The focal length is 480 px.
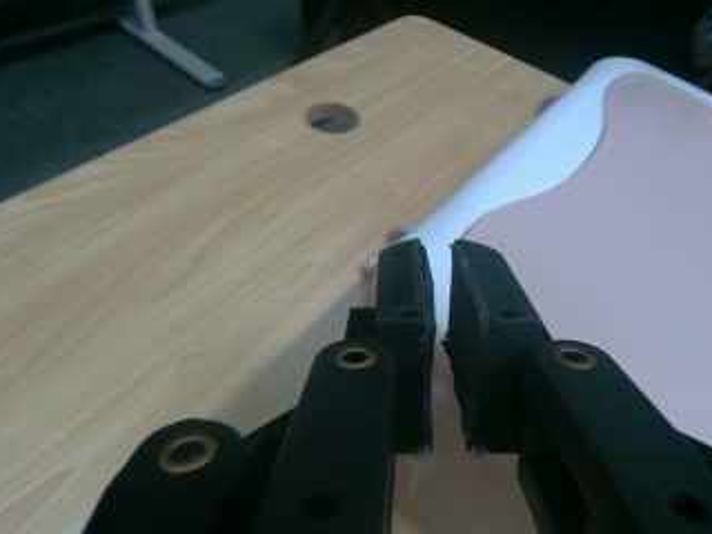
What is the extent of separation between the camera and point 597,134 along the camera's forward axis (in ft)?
0.670

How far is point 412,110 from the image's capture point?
0.474 metres

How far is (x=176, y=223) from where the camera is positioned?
0.355 metres

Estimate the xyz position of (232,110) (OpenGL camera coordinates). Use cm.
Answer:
(-11.1, 14.2, -44.8)

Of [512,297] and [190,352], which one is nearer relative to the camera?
[512,297]

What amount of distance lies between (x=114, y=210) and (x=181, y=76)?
1.413 meters

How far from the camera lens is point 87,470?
245mm

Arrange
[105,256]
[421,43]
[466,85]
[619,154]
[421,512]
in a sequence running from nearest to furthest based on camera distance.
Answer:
1. [619,154]
2. [421,512]
3. [105,256]
4. [466,85]
5. [421,43]

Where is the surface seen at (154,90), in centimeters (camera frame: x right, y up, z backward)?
(-61.7, 54.5, -153.3)

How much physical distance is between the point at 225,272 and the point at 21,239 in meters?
0.136

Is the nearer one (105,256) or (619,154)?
(619,154)

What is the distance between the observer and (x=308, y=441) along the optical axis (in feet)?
0.190

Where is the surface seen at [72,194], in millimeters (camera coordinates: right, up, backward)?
(-205, 52, -365)

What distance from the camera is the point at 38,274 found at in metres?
0.318

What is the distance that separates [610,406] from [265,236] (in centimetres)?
31.1

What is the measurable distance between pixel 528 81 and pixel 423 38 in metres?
0.136

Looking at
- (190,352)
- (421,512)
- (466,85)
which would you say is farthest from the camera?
(466,85)

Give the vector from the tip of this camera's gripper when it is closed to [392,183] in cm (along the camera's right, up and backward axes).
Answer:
(1.3, 7.7, -28.8)

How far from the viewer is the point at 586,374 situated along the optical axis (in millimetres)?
67

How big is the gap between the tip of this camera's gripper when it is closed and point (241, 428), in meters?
0.188

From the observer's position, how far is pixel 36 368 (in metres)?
0.278

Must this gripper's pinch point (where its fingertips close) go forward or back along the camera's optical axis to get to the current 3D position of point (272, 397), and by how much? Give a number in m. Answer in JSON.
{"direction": "forward", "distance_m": 0.164}

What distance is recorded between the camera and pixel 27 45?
1.633 m

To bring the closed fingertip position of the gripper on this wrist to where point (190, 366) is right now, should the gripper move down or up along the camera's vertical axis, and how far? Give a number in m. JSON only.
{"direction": "down", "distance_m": 0.049}

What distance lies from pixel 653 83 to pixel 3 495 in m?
0.369

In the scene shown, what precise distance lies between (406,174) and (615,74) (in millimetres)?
203
